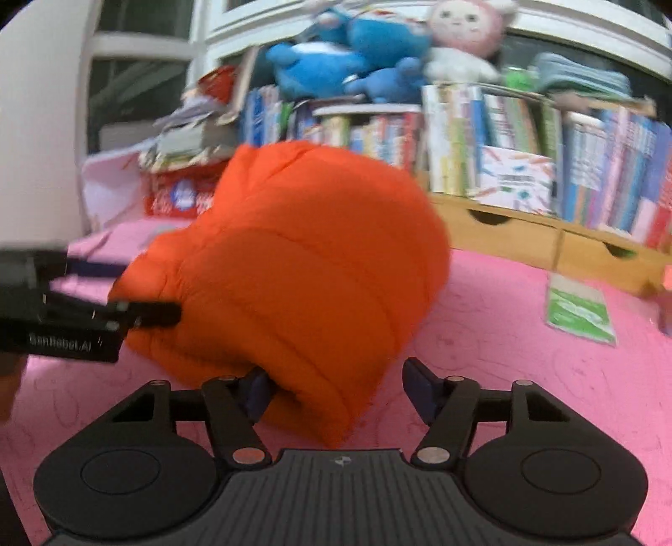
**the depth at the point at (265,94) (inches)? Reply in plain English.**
It's about 20.4 inches away.

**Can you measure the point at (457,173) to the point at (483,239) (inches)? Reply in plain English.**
They're about 5.4 inches apart.

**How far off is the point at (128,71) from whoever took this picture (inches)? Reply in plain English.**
About 22.1 inches.

